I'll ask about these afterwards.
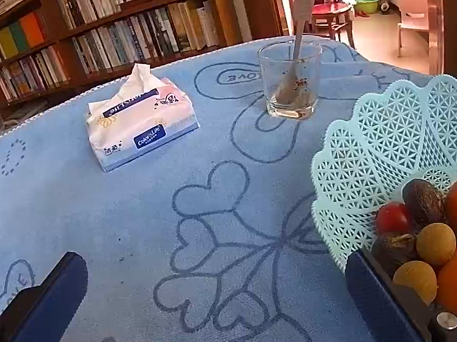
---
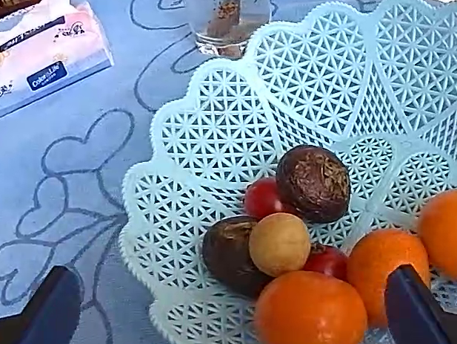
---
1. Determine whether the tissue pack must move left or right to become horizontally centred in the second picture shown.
Right
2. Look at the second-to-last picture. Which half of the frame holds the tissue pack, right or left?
Left
